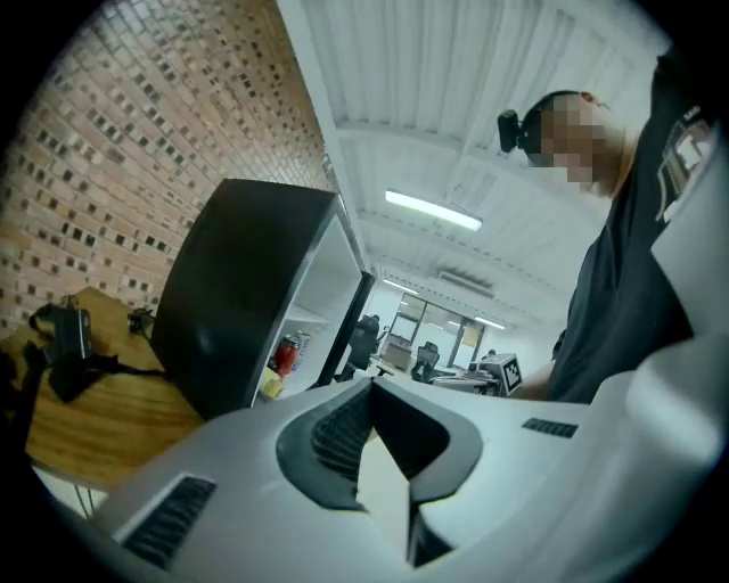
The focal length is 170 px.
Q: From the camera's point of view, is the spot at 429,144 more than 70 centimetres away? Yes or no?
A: Yes.
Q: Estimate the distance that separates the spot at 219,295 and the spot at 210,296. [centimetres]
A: 2.6
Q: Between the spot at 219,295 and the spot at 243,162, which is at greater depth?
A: spot at 243,162
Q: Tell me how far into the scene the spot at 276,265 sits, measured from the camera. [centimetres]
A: 24.4
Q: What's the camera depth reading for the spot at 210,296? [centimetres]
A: 24.8
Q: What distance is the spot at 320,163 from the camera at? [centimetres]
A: 154.6
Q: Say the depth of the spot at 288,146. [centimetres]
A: 109.4
